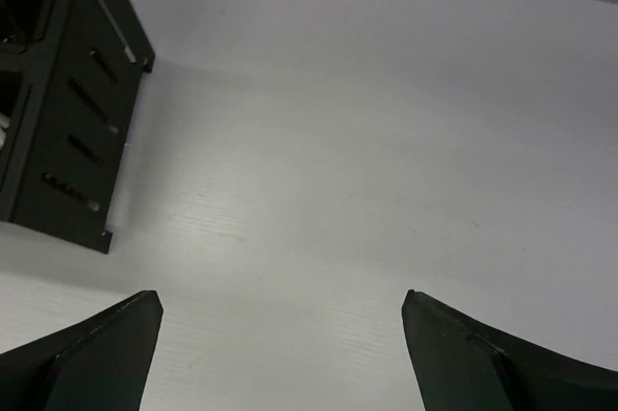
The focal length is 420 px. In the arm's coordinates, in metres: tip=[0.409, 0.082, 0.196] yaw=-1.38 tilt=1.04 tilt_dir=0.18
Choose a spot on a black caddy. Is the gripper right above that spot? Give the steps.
Black caddy: pixel (45, 129)
Spot straight below the gripper: (277, 312)
Error right in the picture ≈ -0.133 m
Error up in the picture ≈ 0.101 m
Picture right, in the arm's axes = (cos(yaw), sin(yaw)) = (cos(-1.38), sin(-1.38)) = (0.190, -0.982)
Picture up, in the arm's axes = (-sin(yaw), cos(yaw)) = (0.982, 0.190)
Move = error right · picture right + error up · picture up = -0.133 · (0.190, -0.982) + 0.101 · (0.982, 0.190) = (0.074, 0.150) m
Goal = tip + move = (0.409, 0.082) + (0.074, 0.150) = (0.483, 0.232) m
Length of the move = √(0.074² + 0.150²) = 0.167 m
Lined up (within 0.02 m)? 0.167 ≥ 0.02, so no
